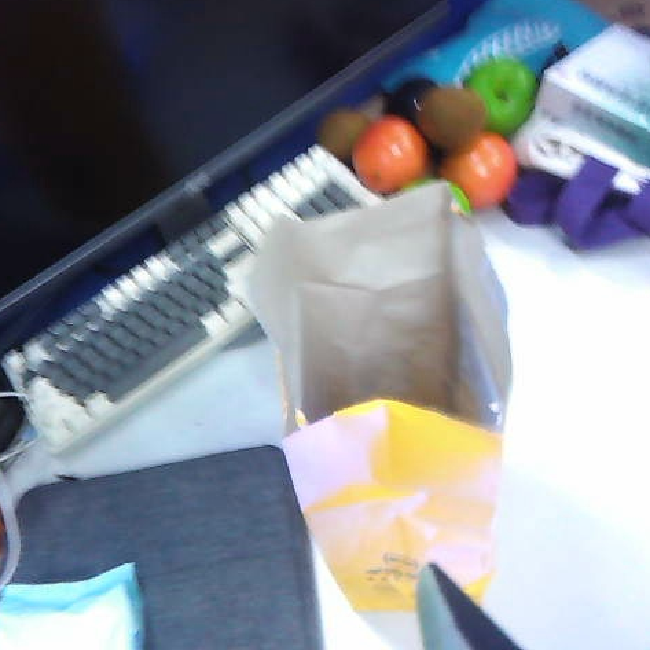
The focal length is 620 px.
lateral delta fingertips to the yellow paper bag located at (x=396, y=478)
a) left by 8 cm
b) right by 8 cm
Answer:
b
Where along the depth axis is the yellow paper bag located at (x=396, y=478), counting from the camera?
a) 17 cm
b) 10 cm
c) 30 cm
d) 54 cm
Answer:
c
